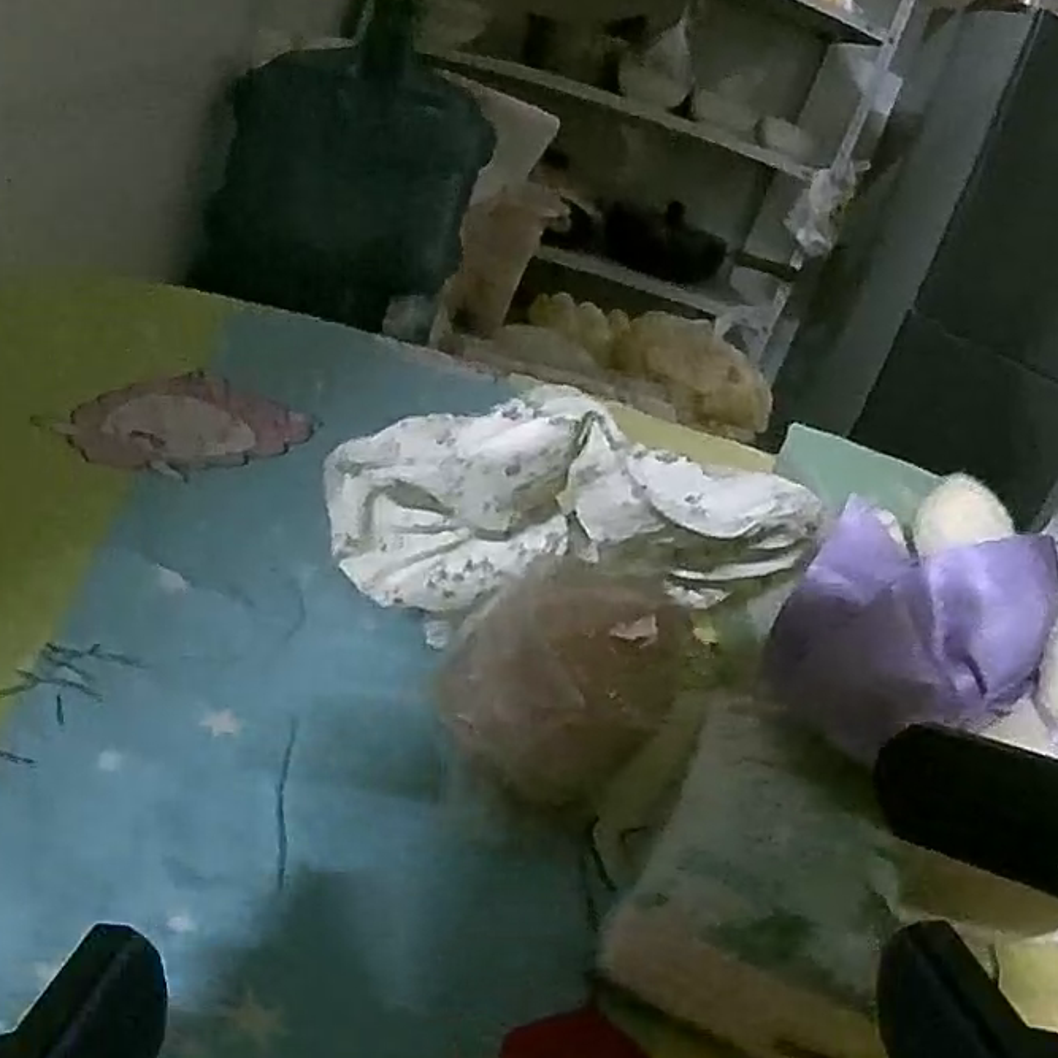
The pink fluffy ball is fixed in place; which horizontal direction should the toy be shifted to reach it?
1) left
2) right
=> 1
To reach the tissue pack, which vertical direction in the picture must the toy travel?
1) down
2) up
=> 1
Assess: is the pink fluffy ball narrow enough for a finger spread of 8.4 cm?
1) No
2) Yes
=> 2
